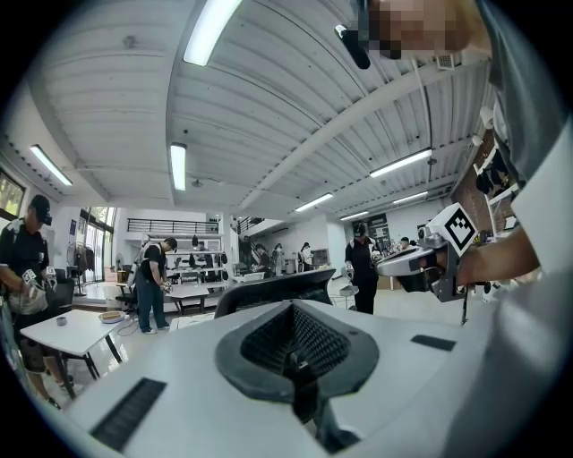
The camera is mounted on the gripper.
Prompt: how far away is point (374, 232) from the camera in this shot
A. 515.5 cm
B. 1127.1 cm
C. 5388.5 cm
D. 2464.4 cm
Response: A.

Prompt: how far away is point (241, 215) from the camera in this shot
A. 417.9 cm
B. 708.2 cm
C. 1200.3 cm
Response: A.

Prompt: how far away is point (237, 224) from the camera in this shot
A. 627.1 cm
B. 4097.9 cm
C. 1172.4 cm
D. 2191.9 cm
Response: A.

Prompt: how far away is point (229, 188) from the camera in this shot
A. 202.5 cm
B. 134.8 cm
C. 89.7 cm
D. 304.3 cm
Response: D.

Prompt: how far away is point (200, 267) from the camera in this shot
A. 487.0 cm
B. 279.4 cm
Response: B.

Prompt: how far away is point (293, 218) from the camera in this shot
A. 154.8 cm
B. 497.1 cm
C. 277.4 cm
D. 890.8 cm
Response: B.

